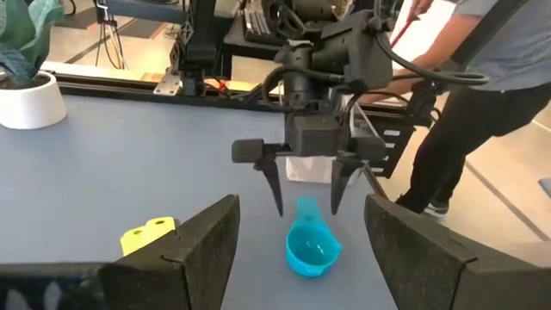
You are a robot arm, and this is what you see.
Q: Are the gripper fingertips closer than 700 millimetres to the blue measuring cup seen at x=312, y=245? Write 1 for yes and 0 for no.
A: 1
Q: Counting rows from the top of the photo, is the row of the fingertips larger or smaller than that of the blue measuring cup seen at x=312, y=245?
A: smaller
